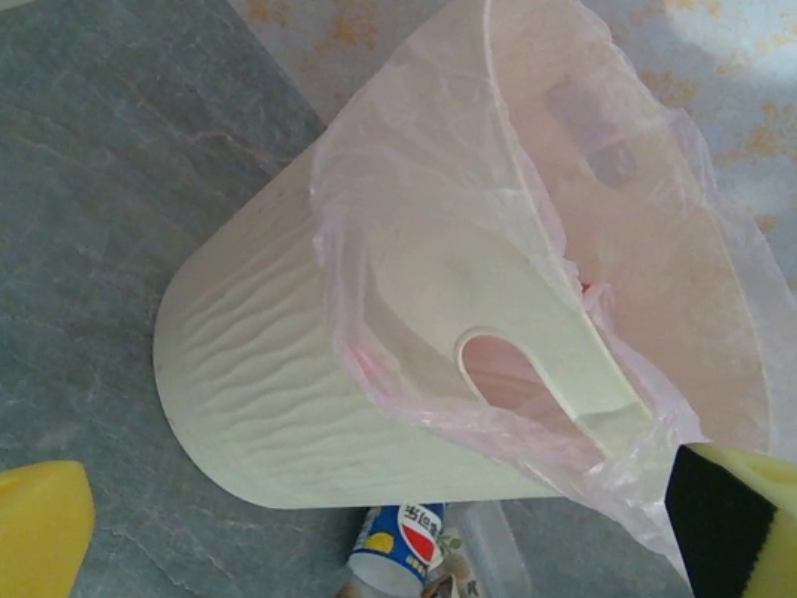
> Do we move right or left to line up with the bin at (289, 377)?
A. left
B. right
A
> How much farther forward along the tool axis is the Pepsi bottle at (399, 543) than the fingertips?
A. 33 centimetres
B. 14 centimetres
C. 22 centimetres
C
> How far does the TCP still need to travel forward to reach the level of the bin at (289, 377)?
A. 16 centimetres
B. 7 centimetres
C. 24 centimetres
D. 11 centimetres
A
